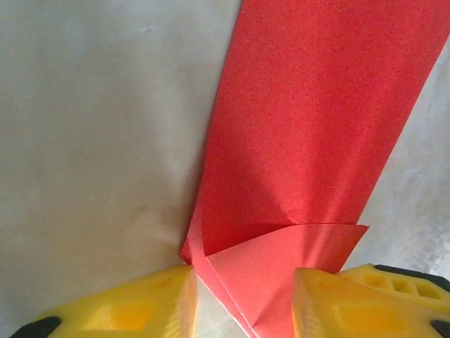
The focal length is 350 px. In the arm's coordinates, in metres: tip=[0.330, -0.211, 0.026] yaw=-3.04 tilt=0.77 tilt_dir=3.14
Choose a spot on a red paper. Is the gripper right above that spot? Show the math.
Red paper: pixel (345, 25)
Where the gripper would land: (220, 262)
Offset right in the picture ≈ 0.045 m
Offset up in the picture ≈ 0.061 m
Picture right, in the arm's axes = (cos(yaw), sin(yaw)) = (cos(-3.04), sin(-3.04)) = (-0.995, -0.101)
Picture up, in the arm's axes = (-sin(yaw), cos(yaw)) = (0.101, -0.995)
Move = offset right × picture right + offset up × picture up = 0.045 × (-0.995, -0.101) + 0.061 × (0.101, -0.995) = (-0.039, -0.065) m
Target = tip + move = (0.330, -0.211) + (-0.039, -0.065) = (0.291, -0.276) m
Length of the move = √((-0.039)² + (-0.065)²) = 0.076 m
Lined up (within 0.02 m)? 0.076 ≥ 0.02, so no
